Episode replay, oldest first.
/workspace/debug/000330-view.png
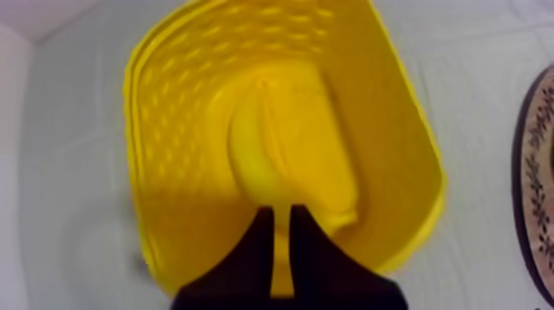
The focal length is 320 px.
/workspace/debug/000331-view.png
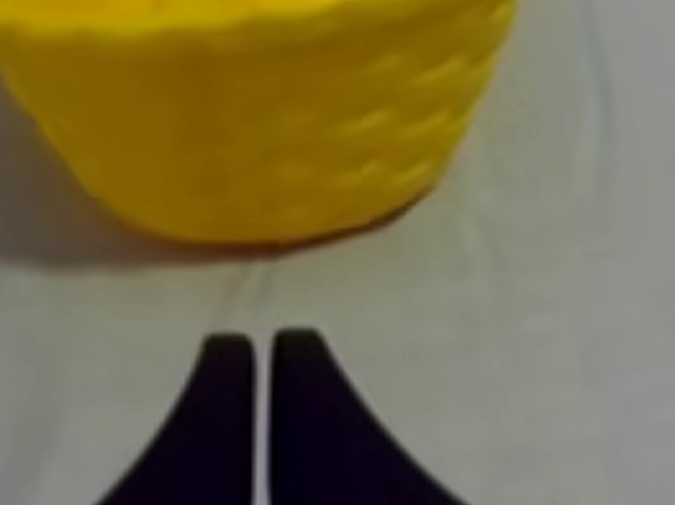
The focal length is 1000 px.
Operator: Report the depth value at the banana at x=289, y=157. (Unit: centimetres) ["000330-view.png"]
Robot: The banana at x=289, y=157 is at a depth of 30.1 centimetres.
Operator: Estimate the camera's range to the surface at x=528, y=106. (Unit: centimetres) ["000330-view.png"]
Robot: The surface at x=528, y=106 sits 27.2 centimetres from the camera.
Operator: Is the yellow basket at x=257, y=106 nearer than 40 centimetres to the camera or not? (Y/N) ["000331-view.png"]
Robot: Y
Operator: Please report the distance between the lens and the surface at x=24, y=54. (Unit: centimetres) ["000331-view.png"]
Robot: The distance from the camera to the surface at x=24, y=54 is 28.6 centimetres.
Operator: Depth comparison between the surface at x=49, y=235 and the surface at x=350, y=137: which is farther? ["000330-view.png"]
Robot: Of the surface at x=49, y=235 and the surface at x=350, y=137, the more remote from the camera is the surface at x=49, y=235.
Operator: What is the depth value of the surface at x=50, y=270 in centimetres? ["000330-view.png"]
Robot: In camera coordinates, the surface at x=50, y=270 has a depth of 33.2 centimetres.
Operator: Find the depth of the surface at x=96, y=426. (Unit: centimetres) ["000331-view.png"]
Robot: The camera's distance to the surface at x=96, y=426 comes out to 32.8 centimetres.
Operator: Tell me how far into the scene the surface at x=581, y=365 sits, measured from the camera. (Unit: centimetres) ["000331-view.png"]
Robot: The surface at x=581, y=365 appears at a camera distance of 33.2 centimetres.
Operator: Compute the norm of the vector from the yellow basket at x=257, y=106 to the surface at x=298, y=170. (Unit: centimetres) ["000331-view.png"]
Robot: The direct distance between the yellow basket at x=257, y=106 and the surface at x=298, y=170 works out to 3.7 centimetres.
